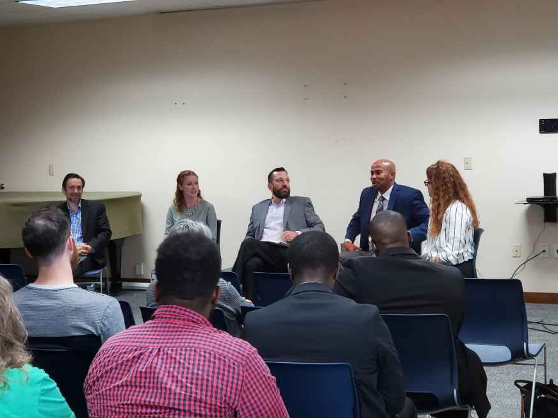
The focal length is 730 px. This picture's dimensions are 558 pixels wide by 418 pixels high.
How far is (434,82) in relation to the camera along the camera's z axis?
729 cm

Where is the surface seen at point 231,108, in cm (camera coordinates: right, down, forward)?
(-52, -111, 807)

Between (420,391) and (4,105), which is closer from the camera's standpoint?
(420,391)

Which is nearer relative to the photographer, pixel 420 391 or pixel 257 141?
pixel 420 391

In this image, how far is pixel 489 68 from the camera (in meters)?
7.10

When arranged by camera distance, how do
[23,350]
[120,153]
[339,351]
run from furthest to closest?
[120,153] > [339,351] > [23,350]

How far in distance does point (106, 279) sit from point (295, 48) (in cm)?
314

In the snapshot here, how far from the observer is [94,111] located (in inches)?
340

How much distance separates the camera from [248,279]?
622 cm

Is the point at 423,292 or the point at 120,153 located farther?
the point at 120,153

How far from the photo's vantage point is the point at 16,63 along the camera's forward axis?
353 inches

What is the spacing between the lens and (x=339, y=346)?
2.24m

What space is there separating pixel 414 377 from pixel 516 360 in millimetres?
803

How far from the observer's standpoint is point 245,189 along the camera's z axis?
8104mm

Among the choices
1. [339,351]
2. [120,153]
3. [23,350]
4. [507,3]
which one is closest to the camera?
[23,350]

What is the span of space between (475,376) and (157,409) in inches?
71.2

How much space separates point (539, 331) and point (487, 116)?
2252 millimetres

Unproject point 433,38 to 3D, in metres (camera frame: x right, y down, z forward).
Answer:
(1.53, -1.69, 7.23)

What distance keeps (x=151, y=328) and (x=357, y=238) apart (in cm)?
492

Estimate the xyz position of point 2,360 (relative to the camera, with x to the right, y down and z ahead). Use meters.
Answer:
(-0.67, 0.37, 1.78)

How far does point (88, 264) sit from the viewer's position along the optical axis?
22.0ft

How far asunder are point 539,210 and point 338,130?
216 cm

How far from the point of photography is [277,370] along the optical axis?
7.09ft
